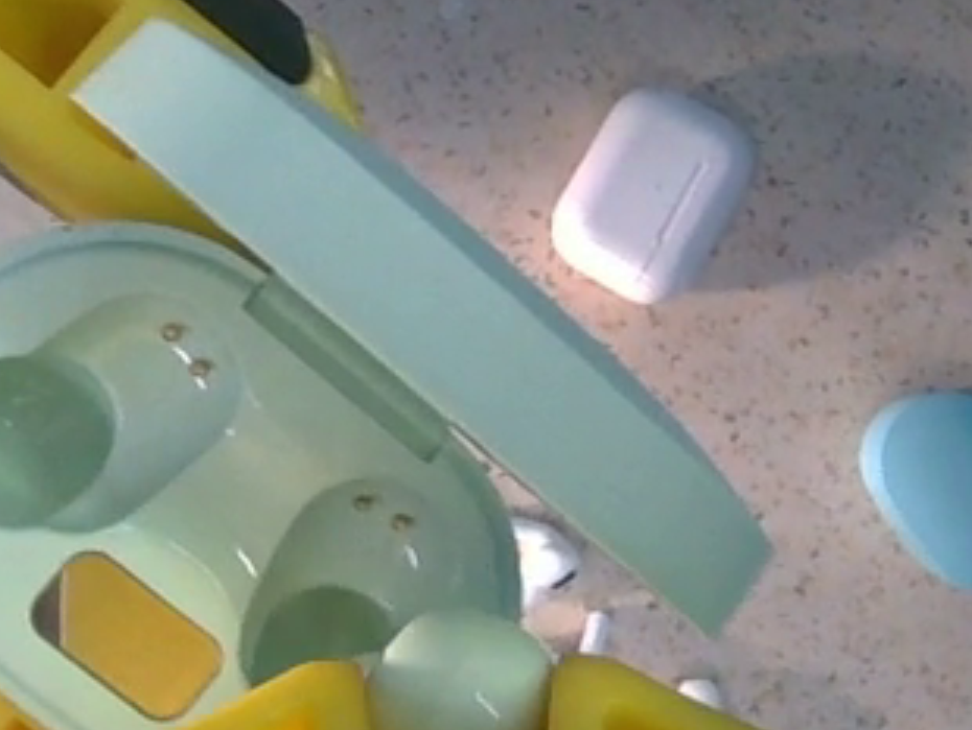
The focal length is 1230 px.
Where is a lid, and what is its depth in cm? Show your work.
Pixel: (359, 239)
Endpoints: (130, 41), (754, 580)
Span in pixels = √((754 - 130)² + (580 - 41)²) = 825 px
Real span ≈ 5.7 cm
Depth = focal length × real span / span in pixels = 1230 × 5.7 / 825 = 8.5 cm
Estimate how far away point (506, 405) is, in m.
0.081
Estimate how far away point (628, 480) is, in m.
0.082
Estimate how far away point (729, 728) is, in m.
0.078
